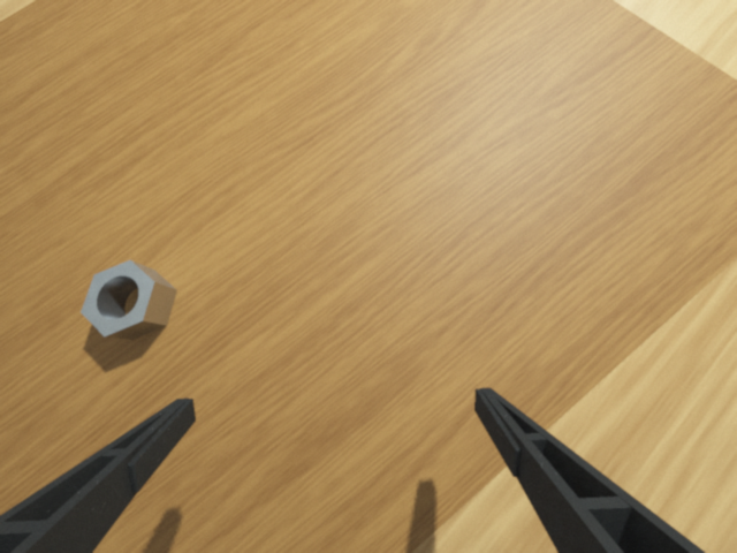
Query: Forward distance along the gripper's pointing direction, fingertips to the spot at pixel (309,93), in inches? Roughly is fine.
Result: 5 inches from the fingertips.
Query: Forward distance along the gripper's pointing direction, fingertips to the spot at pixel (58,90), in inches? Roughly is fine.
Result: 6 inches from the fingertips.
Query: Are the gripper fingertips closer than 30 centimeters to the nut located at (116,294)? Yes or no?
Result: Yes.
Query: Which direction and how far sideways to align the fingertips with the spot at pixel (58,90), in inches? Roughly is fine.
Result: It's 7 inches left.
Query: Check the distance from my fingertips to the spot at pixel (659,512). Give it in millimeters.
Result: 135 millimeters.
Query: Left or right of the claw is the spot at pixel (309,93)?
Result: Easy: left.
